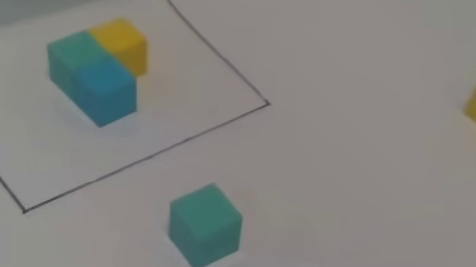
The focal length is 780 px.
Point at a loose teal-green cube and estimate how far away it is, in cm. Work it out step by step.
Location: (205, 226)
Edge pixels: (189, 194), (221, 258)
Span in the image = √((221 − 189)² + (258 − 194)²) = 72 px
True span ≈ 5.0 cm
Depth = focal length × true span / span in the image = 780 × 5.0 / 72 = 54.2 cm
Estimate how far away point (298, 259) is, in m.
0.555
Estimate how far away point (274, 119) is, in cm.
65.2
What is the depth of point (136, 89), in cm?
61.8
